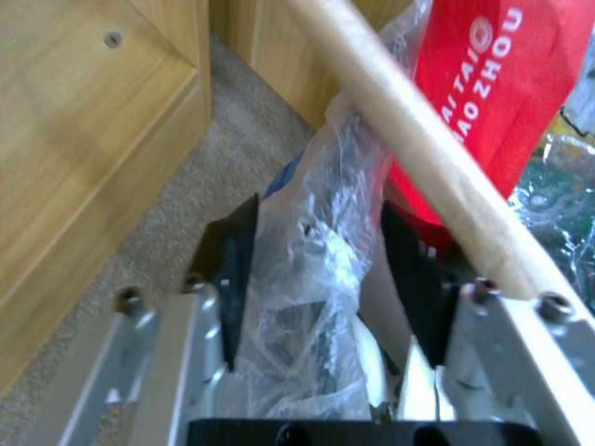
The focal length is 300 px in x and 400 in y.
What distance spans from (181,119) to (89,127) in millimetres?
77

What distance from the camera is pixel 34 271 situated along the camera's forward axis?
210 millimetres

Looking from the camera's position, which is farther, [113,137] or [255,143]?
[255,143]

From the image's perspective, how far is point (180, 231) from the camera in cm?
31.4

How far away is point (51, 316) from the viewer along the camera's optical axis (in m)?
0.247

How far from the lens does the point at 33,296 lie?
0.218 m

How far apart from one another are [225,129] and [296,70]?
0.316 ft

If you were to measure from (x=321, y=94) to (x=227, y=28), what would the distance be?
13.2 centimetres

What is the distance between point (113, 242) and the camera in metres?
0.282

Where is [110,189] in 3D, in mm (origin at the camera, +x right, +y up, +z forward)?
(-151, 22, 243)

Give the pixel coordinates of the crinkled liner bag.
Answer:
(316, 273)

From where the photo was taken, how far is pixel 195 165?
1.100ft

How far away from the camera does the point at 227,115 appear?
0.358 m

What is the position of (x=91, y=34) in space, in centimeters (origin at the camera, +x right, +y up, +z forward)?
(-18.1, 12.7, 26.4)

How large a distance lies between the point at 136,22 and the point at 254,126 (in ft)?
0.459

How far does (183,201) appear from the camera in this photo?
32.3 cm

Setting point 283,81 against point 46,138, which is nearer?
point 46,138

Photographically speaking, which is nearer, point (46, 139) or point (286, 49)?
point (46, 139)
